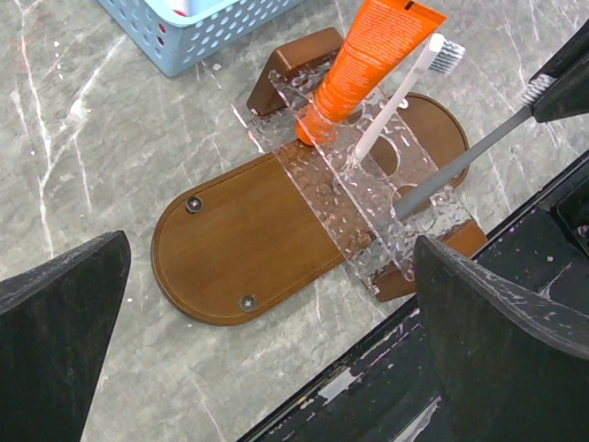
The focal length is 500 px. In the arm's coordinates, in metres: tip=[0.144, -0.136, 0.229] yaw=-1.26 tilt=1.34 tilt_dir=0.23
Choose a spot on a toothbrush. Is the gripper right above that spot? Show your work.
Toothbrush: pixel (404, 207)
Going straight down, the gripper lands at: (167, 341)
Error right in the picture ≈ 0.132 m
Error up in the picture ≈ 0.081 m
Picture right, in the arm's axes = (cos(yaw), sin(yaw)) = (cos(-1.26), sin(-1.26)) = (0.306, -0.952)
Picture up, in the arm's axes = (-sin(yaw), cos(yaw)) = (0.952, 0.306)
Move = error right * picture right + error up * picture up = 0.132 * (0.306, -0.952) + 0.081 * (0.952, 0.306) = (0.118, -0.101) m
New position = tip + move = (0.144, -0.136) + (0.118, -0.101) = (0.262, -0.237) m
Distance to move = sqrt(0.118^2 + (-0.101)^2) = 0.155 m
Lined up (within 0.02 m)? 0.155 >= 0.02, so no
